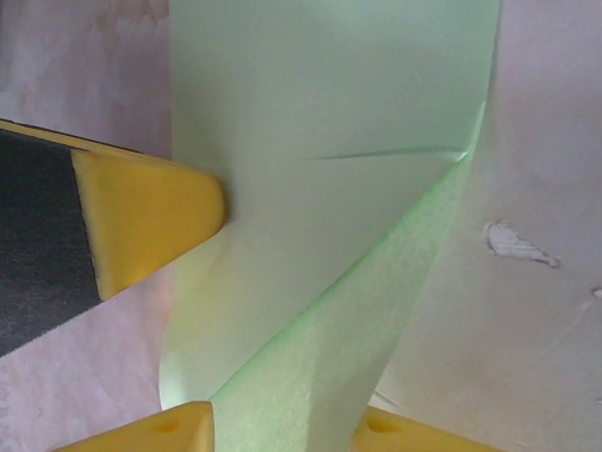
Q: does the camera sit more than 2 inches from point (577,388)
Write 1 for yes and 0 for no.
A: 1
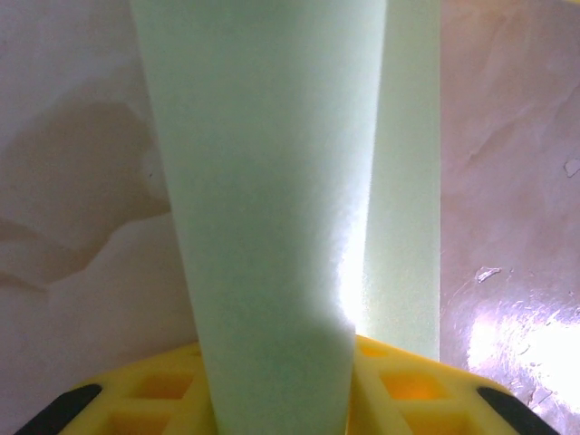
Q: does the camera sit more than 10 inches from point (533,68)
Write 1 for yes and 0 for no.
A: 0
